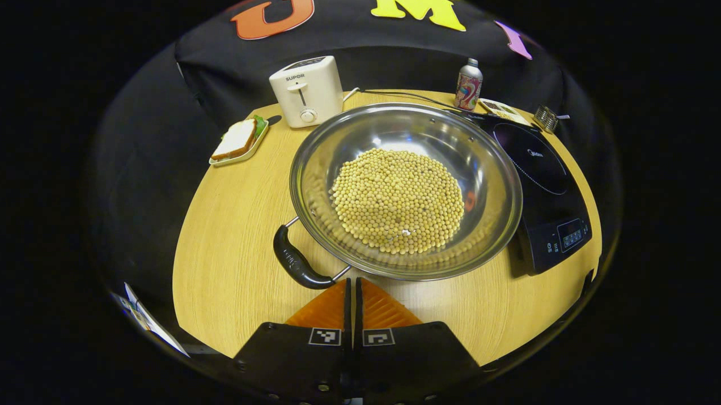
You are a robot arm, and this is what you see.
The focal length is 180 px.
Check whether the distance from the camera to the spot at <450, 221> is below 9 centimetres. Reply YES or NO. NO
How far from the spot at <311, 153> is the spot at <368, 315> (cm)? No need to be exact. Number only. 20
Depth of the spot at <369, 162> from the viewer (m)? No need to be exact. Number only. 0.26
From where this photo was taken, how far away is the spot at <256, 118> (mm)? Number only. 350
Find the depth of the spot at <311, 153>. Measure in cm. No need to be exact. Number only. 21
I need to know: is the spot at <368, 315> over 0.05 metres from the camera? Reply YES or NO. YES
